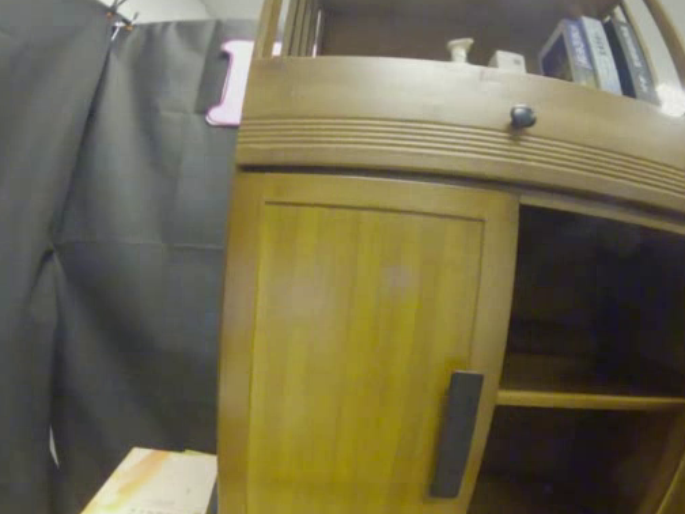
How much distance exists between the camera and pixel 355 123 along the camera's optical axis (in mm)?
443

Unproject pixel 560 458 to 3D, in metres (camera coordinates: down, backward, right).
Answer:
(0.449, -0.726, 0.467)

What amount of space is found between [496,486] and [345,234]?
2.055 feet

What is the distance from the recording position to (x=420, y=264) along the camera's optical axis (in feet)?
1.401

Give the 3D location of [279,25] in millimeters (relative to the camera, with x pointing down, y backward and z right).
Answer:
(-375, -525, -79)

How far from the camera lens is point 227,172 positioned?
1.047 m

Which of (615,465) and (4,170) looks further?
(4,170)

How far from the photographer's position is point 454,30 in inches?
32.10

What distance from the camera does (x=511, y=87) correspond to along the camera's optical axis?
0.427 metres

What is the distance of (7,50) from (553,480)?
173.2 centimetres

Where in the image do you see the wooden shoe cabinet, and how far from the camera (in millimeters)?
(476, 123), 428 millimeters

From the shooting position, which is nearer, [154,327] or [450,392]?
[450,392]

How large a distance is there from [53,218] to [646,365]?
1.296 meters

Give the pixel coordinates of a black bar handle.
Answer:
[457,433]

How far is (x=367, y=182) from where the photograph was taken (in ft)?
1.427

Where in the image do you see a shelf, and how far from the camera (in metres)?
[593,399], 0.405 metres

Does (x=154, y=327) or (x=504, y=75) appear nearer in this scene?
(x=504, y=75)

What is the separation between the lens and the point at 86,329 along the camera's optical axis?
3.062 ft

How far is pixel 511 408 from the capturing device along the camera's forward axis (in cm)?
74.9

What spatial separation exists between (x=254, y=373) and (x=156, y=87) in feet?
3.404
